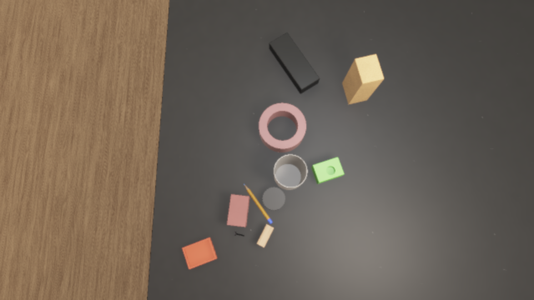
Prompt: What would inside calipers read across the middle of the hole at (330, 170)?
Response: 22mm

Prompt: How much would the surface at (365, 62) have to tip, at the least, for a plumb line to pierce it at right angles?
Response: 0°

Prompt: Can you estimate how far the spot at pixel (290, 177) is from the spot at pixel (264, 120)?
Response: 157mm

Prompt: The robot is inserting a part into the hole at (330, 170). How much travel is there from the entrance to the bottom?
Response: 13mm

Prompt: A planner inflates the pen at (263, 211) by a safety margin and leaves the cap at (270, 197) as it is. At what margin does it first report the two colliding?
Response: 7mm

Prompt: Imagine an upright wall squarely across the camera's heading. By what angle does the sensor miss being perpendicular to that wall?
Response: 11°

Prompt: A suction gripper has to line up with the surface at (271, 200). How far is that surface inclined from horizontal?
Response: 0°

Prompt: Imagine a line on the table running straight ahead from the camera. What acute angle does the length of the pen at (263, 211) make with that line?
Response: 36°

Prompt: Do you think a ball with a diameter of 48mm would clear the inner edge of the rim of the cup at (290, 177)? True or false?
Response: true

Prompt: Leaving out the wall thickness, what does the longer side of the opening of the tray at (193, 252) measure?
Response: 62mm

